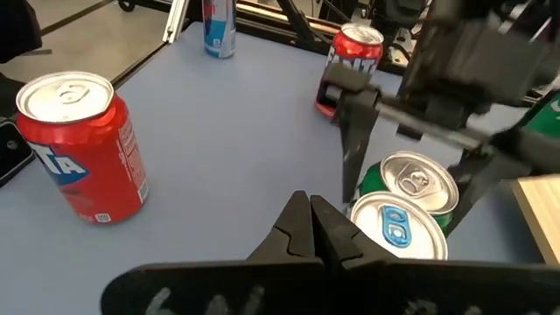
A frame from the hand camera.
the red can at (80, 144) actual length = 12.9 cm
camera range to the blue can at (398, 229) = 14.7 cm
